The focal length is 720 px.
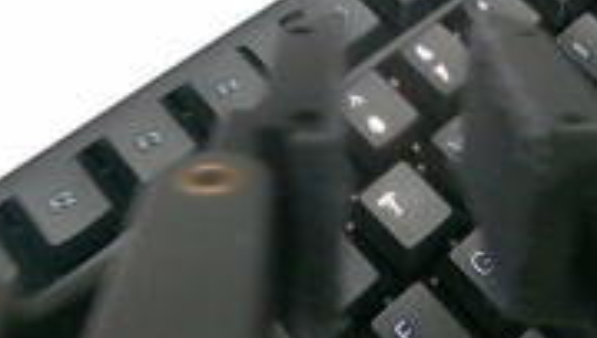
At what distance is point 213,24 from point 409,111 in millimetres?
61

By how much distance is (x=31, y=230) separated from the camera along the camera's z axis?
0.434 feet

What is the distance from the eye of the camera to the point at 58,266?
0.131 m

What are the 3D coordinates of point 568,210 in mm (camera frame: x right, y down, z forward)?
(31, 5, 81)

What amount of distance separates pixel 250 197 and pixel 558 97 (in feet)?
0.127

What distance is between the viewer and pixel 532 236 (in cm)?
8.3

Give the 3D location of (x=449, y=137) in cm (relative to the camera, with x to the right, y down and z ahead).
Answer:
(3.0, -0.6, 14.0)

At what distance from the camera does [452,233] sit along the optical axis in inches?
5.32

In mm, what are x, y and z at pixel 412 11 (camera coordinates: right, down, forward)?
(25, -34, 154)

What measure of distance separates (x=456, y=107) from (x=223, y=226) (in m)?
0.087

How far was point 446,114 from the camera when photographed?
0.144 meters

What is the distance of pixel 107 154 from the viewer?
140mm

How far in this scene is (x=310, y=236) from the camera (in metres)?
0.085

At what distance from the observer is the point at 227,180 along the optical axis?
3.04 inches

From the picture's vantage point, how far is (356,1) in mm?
154

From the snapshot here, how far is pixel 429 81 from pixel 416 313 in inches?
1.87
